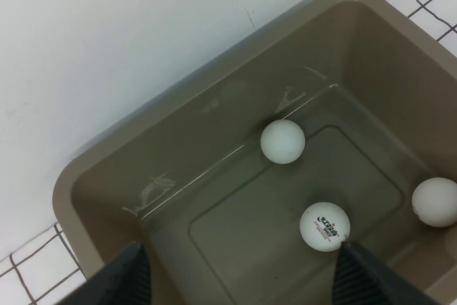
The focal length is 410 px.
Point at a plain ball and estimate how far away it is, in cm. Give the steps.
Pixel: (439, 197)
Opposite edges: (439, 177), (439, 227)
Size in the image = 227 - 177 = 50 px
Physical size ~ 4.1 cm
Distance = focal length * physical size / size in the image = 410 * 4.1 / 50 = 33.6 cm
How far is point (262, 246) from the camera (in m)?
0.359
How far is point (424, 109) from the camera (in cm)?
34.3
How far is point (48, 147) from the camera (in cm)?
30.2
